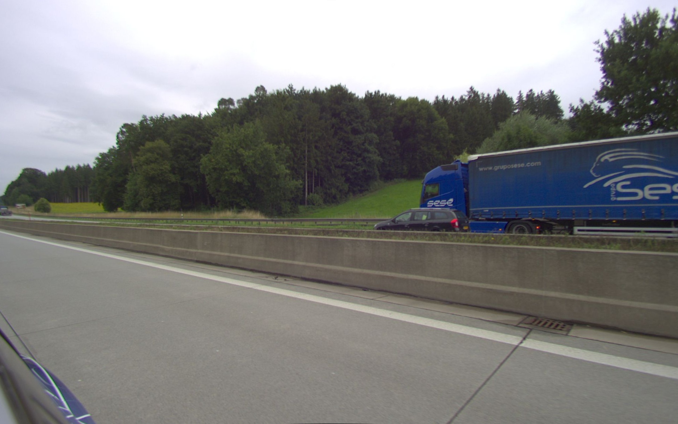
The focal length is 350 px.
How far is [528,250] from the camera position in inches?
205

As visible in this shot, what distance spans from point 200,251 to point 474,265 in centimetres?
875

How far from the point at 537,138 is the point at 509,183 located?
733 inches

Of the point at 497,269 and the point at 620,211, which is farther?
the point at 620,211

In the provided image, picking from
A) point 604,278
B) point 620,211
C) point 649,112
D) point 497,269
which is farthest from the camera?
point 649,112

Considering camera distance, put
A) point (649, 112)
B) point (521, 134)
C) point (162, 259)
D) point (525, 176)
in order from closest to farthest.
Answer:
1. point (162, 259)
2. point (525, 176)
3. point (649, 112)
4. point (521, 134)

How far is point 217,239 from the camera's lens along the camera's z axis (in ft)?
35.3

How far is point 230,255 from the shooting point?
10.2 m

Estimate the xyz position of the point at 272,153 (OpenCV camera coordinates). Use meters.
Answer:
(-10.50, -9.59, 60.49)

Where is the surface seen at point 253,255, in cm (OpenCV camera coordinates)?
(-216, 118, 950)

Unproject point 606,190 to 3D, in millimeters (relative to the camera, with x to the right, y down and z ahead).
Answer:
(10727, -789, 13866)

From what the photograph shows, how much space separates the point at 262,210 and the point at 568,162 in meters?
49.9

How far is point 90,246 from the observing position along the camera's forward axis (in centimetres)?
1798

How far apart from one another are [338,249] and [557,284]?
404 cm

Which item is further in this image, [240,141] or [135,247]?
[240,141]

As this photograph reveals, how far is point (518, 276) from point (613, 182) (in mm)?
11945

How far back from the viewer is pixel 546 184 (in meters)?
15.2

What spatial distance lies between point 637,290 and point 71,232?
87.7 ft

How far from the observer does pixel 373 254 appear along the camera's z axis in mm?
7015

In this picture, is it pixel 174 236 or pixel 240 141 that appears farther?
pixel 240 141

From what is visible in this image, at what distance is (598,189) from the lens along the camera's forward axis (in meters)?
14.0

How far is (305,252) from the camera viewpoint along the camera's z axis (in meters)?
8.26

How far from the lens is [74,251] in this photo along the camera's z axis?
1540cm
